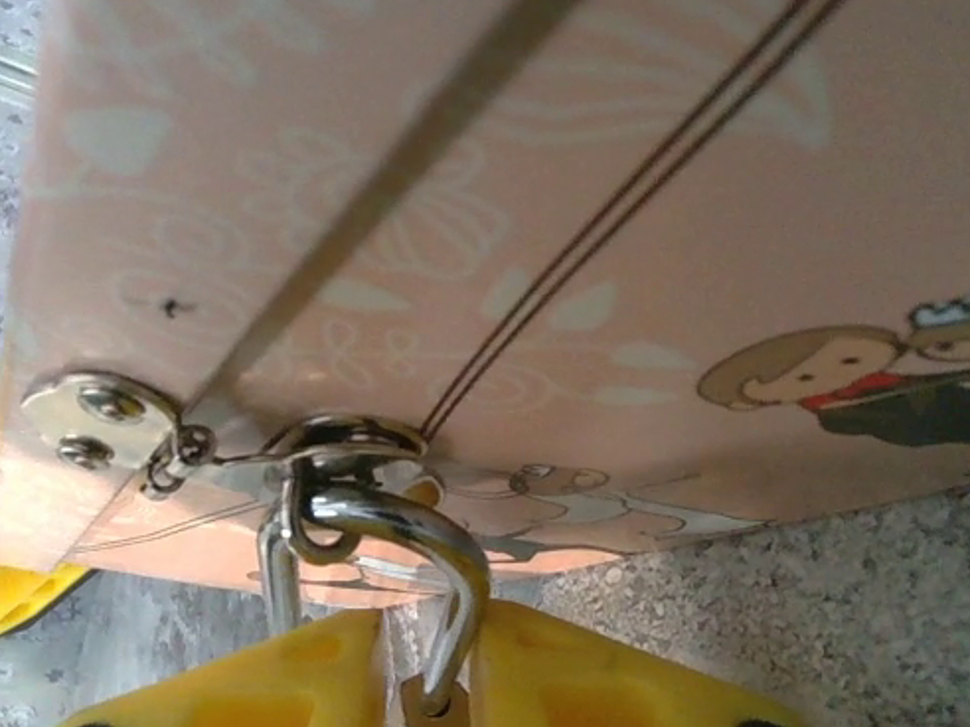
Prompt: How should the TCP move, along its own three axes, to reach the hasp plate at x=93, y=419?
a) left: 36 millimetres, up: 30 millimetres, forward: 3 millimetres
b) left: 36 millimetres, down: 30 millimetres, forward: 3 millimetres
c) right: 36 millimetres, up: 30 millimetres, forward: 3 millimetres
d) right: 36 millimetres, down: 30 millimetres, forward: 3 millimetres
Response: a

